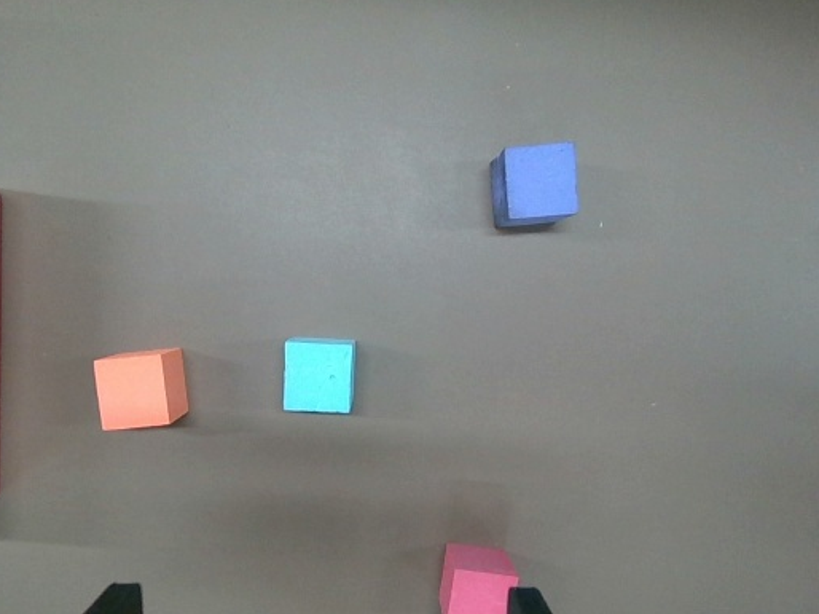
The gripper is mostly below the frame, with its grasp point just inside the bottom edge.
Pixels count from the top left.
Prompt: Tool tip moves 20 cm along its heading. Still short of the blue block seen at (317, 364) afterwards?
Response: yes

